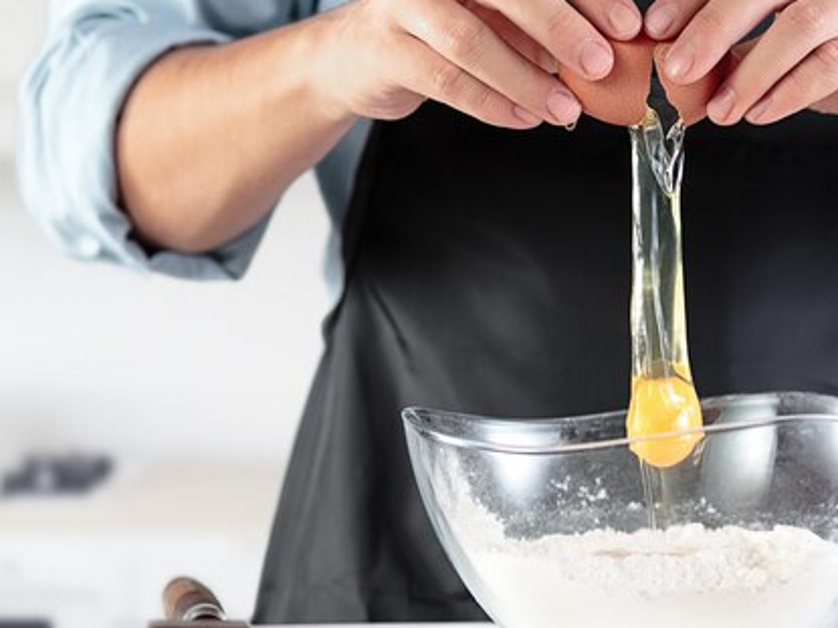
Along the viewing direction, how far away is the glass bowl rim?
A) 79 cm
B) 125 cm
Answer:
B)
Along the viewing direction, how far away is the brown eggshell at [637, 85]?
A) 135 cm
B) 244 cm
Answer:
A)
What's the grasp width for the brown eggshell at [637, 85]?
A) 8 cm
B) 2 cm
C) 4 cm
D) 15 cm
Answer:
C)
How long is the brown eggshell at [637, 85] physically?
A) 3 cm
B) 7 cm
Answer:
B)
